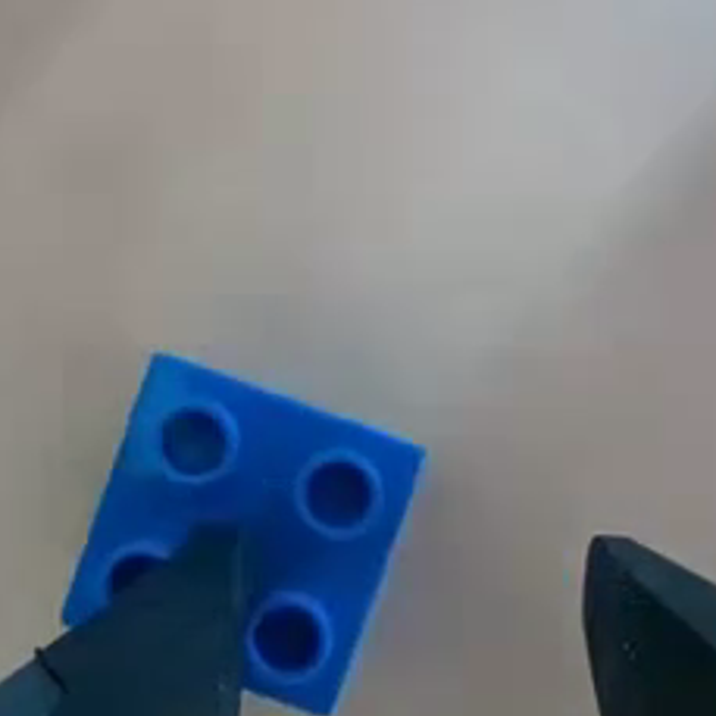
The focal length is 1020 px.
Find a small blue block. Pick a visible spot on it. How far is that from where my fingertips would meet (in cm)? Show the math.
Where the fingertips would meet: pixel (415, 594), depth ≈ 11.0 cm
Small blue block: pixel (239, 458), depth ≈ 10.1 cm
Forward = object depth − fingertip depth = 10.1 − 11.0 = -0.9 cm
Right of the fingertips ≈ -1.8 cm
Down from the fingertips ≈ -1.5 cm
Distance = √(forward² + right² + down²) = √((-0.9)² + (-1.8)² + (-1.5)²) = 2.5 cm
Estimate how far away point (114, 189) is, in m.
0.119
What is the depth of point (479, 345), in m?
0.121
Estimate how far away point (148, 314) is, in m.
0.120
